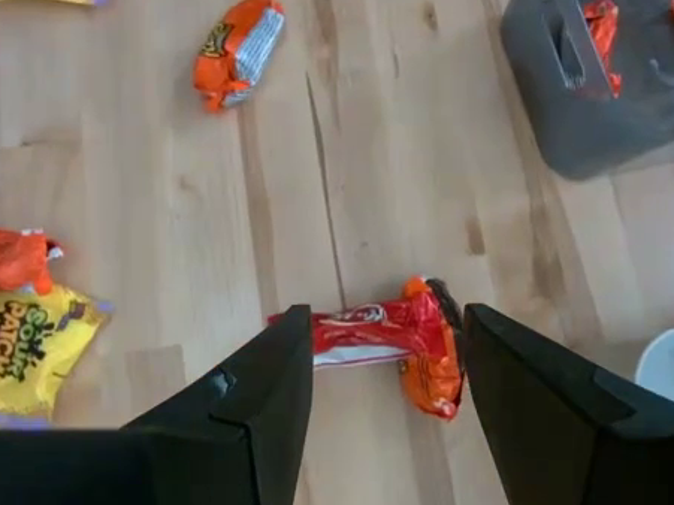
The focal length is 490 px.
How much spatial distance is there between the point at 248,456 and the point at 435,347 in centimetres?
19.6

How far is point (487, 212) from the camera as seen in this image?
0.927 ft

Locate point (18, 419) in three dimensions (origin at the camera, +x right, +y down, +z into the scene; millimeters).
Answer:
(-158, 83, 247)

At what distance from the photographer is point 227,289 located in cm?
26.7

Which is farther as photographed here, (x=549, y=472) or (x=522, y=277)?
(x=522, y=277)

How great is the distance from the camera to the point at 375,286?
10.70 inches

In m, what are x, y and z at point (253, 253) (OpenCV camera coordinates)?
(-0.046, 0.000, 0.271)

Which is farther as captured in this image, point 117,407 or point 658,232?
point 658,232

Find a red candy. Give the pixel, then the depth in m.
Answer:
(380, 333), 0.242 m

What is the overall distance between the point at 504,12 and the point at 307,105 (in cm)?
13.6

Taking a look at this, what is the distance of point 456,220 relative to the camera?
11.06 inches

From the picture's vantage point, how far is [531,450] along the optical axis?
0.077 m

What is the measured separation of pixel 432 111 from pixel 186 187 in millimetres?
151

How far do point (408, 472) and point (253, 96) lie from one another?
8.96 inches

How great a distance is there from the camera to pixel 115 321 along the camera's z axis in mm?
261

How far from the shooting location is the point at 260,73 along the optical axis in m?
0.282

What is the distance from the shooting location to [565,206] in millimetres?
286

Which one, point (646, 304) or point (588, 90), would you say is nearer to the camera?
point (588, 90)
